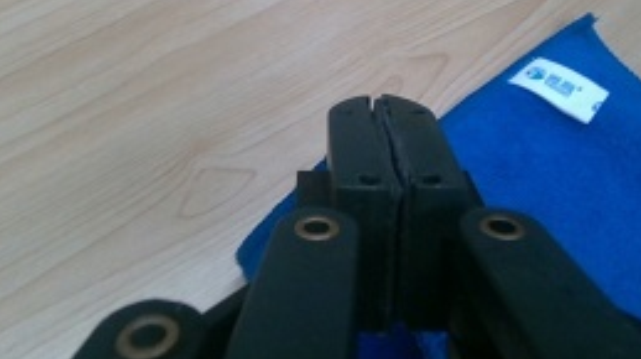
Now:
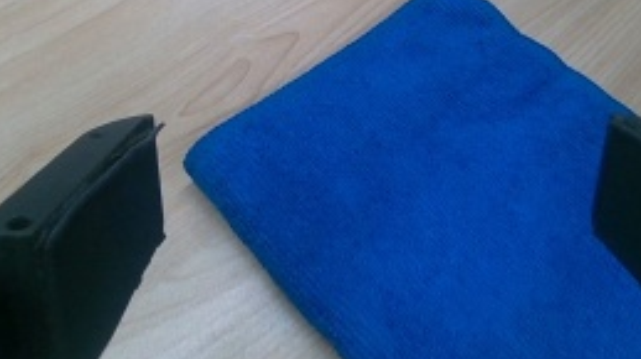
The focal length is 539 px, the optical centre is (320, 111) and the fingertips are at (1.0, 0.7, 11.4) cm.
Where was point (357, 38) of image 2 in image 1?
[507, 66]
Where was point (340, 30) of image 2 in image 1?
[489, 57]
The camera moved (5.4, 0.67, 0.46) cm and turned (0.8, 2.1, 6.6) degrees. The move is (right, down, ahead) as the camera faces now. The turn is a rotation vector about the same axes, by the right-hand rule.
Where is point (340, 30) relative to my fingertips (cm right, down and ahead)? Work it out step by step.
Match in image 1: (489, 57)
Lens distortion: small
Without the rotation = (489, 57) rotated by (-0.8, -2.1, -6.6) degrees = (461, 47)
Parallax in x = 461 − 340 = 121 px
Pixels from centre = 461 − 320 = 141 px
Depth = (focal length × move right − pixels from centre × move ahead) / parallax = (539 × 5.4 − 141 × 0.46) / 121 = (2910.6 − 64.86) / 121 = 2845.74 / 121 = 23.5 cm
Right of the camera = (x − centre x) × depth / focal length = (340 − 320) × 23.5 / 539 = 0.9 cm
Down from the camera = (y − centre y) × depth / focal length = (30 − 111) × 23.5 / 539 = -3.5 cm
Offset = (right, down, depth) − fingertips = (0.9, -3.5, 23.5) − (1.0, 0.7, 11.4) = (-0.1, -4.2, 12.1) cm
Would closing now pinch that exact spot? no
